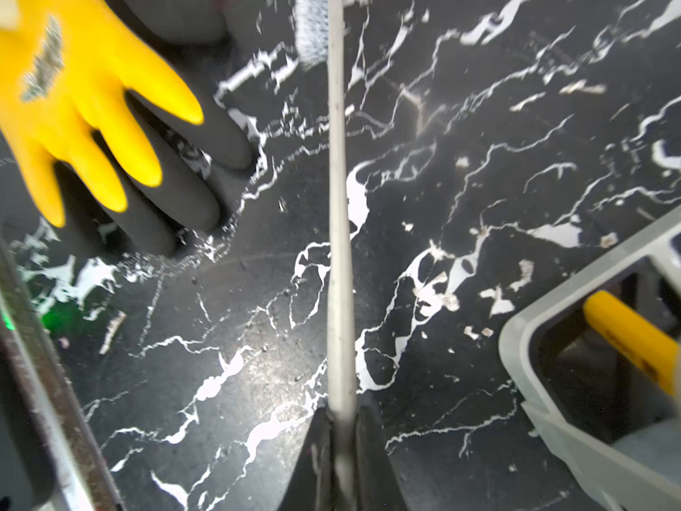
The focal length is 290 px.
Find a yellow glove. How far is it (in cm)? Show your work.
Position in the image: (53, 73)
Endpoints: (19, 167), (181, 77)
Span in the image = sqrt((181 - 19)^2 + (167 - 77)^2) = 185 px
Actual span ≈ 9.5 cm
Distance from the camera = focal length * actual span / span in the image = 290 * 9.5 / 185 = 14.9 cm
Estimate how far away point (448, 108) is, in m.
0.152
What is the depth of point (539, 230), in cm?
13.7
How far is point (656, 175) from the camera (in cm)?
13.7
